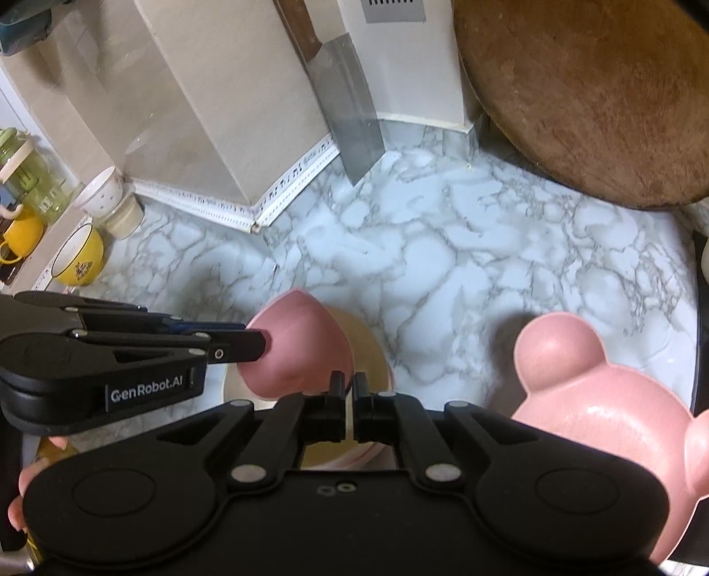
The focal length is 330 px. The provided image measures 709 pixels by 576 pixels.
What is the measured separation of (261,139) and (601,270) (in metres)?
0.388

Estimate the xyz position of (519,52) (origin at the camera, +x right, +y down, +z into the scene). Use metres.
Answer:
(0.173, -0.251, 0.227)

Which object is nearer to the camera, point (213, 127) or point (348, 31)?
point (213, 127)

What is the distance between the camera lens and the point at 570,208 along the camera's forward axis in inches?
12.84

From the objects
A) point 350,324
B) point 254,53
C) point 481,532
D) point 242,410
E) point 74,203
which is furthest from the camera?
point 74,203

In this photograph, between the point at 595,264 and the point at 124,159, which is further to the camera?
the point at 124,159

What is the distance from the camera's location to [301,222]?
0.393 m

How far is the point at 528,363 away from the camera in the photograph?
208mm

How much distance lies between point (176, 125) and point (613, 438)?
0.480 meters

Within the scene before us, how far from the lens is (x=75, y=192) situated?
1.675 feet

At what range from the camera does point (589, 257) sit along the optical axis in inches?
11.31

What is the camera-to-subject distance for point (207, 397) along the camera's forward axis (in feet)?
1.022

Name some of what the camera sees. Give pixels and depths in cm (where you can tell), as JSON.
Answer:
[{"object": "cream plate", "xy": [368, 350]}, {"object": "pink bear-shaped plate", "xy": [590, 395], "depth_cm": 18.8}, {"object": "cleaver", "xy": [350, 111], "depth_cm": 36.8}]

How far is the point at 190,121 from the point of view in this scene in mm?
250

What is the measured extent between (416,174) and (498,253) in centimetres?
16.6

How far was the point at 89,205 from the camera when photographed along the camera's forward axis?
439 millimetres

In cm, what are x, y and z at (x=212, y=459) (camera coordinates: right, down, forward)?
(-3.0, 3.5, 6.2)

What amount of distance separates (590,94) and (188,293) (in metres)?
0.534
